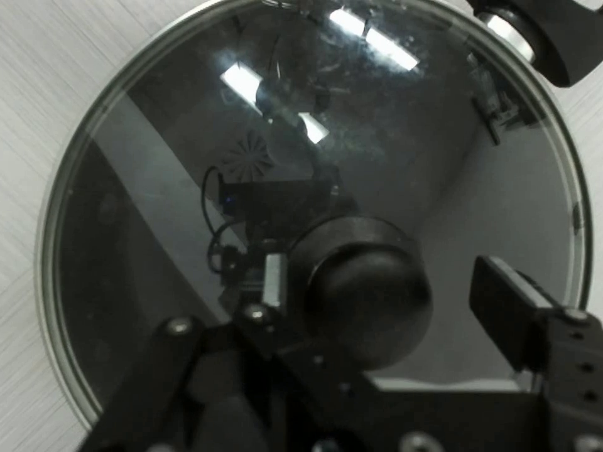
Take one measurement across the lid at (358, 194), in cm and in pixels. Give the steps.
Physical size ≈ 22.9 cm
Endpoints: (44, 220), (581, 177)
Size in the image = √((581 - 44)² + (220 - 177)²) = 539 px
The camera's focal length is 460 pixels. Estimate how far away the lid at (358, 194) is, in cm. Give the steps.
Depth = focal length × physical size / size in the image = 460 × 22.9 / 539 = 19.5 cm
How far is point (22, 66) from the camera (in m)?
0.27
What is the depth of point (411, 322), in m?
0.16
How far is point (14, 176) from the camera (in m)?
0.28
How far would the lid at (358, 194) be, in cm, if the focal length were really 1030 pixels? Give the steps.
Depth = focal length × physical size / size in the image = 1030 × 22.9 / 539 = 43.8 cm
